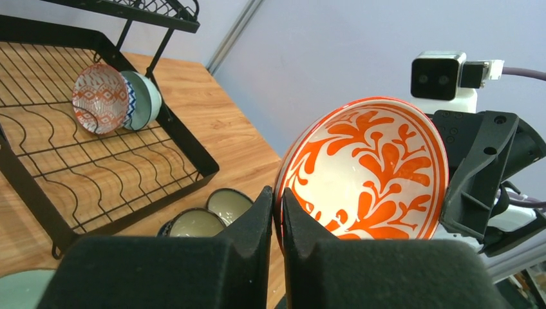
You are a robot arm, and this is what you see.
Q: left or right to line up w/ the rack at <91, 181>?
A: left
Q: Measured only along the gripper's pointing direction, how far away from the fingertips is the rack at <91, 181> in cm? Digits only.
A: 15.8
